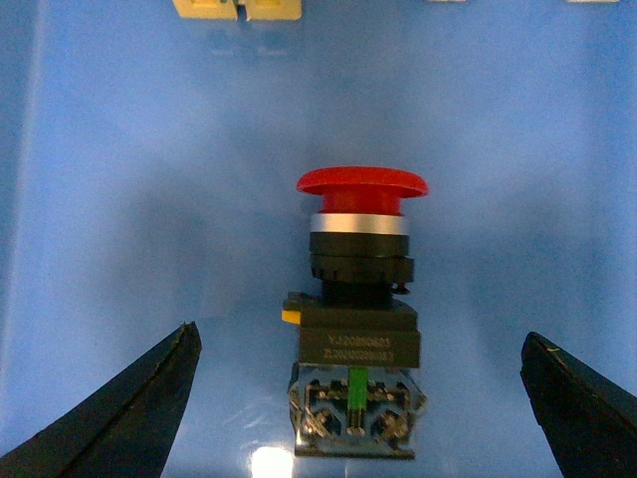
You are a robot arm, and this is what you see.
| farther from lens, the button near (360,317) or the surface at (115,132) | The surface at (115,132) |
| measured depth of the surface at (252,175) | 15 centimetres |
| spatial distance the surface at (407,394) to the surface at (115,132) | 13 centimetres |
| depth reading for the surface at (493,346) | 14 centimetres |
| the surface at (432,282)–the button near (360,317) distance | 5 centimetres |
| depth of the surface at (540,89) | 15 centimetres |
